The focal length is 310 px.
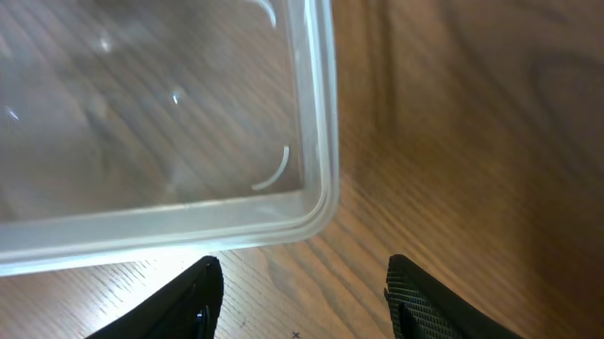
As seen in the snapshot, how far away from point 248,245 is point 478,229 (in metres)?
0.17

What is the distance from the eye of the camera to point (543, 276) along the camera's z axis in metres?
0.22

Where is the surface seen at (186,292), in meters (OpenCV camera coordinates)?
(-0.026, 0.028, 0.069)

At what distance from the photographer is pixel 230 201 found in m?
0.22

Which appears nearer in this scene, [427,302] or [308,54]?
[427,302]

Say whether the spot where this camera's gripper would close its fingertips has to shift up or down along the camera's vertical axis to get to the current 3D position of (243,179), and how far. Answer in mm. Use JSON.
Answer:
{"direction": "up", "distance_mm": 27}

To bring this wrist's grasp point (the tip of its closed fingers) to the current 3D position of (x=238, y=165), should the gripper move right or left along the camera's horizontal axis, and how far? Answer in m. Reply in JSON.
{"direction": "left", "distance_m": 0.043}

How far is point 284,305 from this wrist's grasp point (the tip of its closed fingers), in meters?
0.14

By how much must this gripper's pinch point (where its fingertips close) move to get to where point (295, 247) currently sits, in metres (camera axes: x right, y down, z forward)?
(-0.002, 0.021, 0.123)

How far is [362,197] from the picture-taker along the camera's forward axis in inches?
8.62

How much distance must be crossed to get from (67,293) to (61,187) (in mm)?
76

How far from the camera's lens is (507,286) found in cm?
21.8

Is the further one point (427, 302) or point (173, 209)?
point (173, 209)

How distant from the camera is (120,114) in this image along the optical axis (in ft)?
0.72

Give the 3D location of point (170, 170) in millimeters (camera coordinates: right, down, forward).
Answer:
(-93, 2, 219)

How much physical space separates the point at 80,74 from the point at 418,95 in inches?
9.69

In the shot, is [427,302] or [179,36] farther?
[179,36]

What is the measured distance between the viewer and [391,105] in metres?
0.22

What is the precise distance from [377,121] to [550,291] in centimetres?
17.5

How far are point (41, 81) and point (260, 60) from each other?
160 millimetres

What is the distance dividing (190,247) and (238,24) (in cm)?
16.5

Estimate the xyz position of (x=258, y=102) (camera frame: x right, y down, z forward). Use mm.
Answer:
(-30, -48, 220)

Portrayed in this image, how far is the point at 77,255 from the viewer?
0.22 metres

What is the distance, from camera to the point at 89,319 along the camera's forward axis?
217 millimetres

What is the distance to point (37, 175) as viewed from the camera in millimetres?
220
